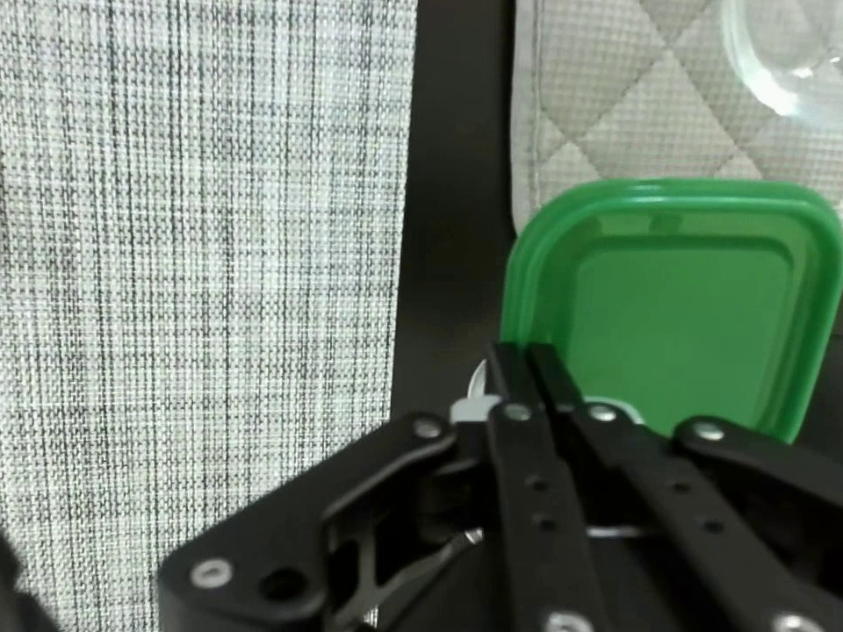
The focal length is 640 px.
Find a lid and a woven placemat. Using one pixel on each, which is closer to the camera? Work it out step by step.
Lid: pixel (680, 319), depth ≈ 16.2 cm
Woven placemat: pixel (204, 245), depth ≈ 23.8 cm
Comparison: 16.2 < 23.8
Closer to the camera: lid
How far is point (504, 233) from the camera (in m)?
0.26
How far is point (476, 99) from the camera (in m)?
0.24
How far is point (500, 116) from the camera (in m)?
0.25
